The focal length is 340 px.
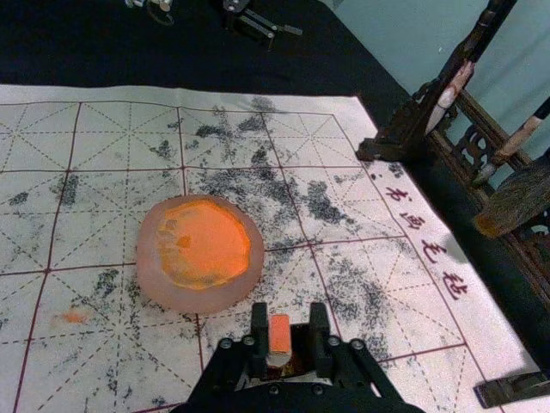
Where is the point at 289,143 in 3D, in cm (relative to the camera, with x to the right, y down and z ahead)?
(1.8, -7.1, 38.1)

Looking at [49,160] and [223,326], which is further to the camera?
[49,160]

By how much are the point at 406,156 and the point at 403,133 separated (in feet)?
0.111

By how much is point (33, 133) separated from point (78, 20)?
0.259 m

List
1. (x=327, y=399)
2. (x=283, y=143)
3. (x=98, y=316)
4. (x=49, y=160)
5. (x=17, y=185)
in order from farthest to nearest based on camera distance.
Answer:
(x=283, y=143)
(x=49, y=160)
(x=17, y=185)
(x=98, y=316)
(x=327, y=399)

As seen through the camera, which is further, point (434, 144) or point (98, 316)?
point (434, 144)

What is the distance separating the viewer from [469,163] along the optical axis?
0.301 meters

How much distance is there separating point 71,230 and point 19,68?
25.0 centimetres

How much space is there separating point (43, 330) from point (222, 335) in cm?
11.0

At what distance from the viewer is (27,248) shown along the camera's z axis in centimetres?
24.1

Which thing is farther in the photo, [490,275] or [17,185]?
[490,275]

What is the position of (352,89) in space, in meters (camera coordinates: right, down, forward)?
(0.118, -0.174, 0.499)

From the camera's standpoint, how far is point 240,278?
24.4cm

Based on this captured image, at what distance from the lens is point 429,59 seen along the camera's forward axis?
484 mm

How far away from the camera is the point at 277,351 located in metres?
0.139

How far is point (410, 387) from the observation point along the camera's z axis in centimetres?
22.6

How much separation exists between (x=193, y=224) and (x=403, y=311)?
17.8 centimetres

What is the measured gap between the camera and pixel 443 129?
368 millimetres

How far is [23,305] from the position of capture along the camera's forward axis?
216 millimetres

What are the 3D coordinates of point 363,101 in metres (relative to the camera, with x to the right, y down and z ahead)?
(0.128, -0.150, 0.480)

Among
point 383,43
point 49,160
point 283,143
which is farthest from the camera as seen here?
point 383,43

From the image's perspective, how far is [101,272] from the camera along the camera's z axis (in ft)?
0.789

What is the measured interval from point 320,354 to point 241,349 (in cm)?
3.1
